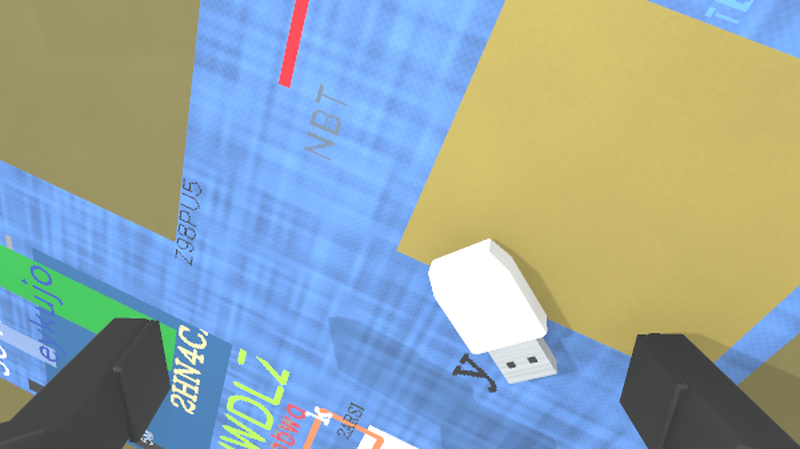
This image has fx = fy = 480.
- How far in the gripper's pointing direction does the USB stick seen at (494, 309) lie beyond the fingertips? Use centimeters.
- roughly 0.8 centimeters
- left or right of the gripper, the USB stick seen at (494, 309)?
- right
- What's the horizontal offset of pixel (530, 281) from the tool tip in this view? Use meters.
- right by 0.030 meters
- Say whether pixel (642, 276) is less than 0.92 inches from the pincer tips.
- nope
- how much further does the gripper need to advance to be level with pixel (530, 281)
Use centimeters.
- roughly 1.2 centimeters
